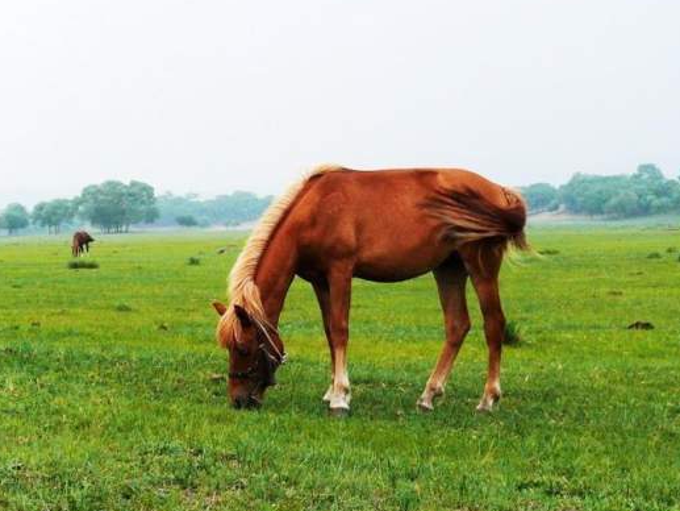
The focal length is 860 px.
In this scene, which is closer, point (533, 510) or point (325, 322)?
point (533, 510)

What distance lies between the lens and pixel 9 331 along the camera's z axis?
15.1 metres

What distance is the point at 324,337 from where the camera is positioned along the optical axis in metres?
15.8

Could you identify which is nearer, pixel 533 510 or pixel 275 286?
pixel 533 510

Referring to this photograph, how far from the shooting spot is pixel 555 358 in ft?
43.5

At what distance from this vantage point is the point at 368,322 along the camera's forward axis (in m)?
18.6

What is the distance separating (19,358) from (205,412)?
3.59 m

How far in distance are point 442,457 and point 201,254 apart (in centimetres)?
4514

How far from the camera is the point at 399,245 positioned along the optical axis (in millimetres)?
9557

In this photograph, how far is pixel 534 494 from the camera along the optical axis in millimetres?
6284

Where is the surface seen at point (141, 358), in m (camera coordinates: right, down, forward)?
(-2.63, 1.37, 11.39)

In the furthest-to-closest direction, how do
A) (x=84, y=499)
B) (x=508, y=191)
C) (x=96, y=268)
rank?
(x=96, y=268) > (x=508, y=191) > (x=84, y=499)

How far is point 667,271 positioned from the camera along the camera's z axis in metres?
30.7

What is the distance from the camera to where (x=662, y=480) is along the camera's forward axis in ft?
22.0

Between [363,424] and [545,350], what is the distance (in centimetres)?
666

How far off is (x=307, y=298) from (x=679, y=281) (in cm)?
1194

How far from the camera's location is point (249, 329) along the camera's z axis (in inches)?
351

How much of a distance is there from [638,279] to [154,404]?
73.8ft

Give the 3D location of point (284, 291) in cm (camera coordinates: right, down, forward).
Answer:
(-60, 39, 931)

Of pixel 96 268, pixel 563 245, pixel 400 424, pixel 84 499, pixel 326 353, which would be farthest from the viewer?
pixel 563 245

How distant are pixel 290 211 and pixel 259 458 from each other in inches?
136

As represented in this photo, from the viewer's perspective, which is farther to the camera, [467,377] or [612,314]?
[612,314]

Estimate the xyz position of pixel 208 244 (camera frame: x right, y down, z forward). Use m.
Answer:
(-12.14, -1.03, 79.37)
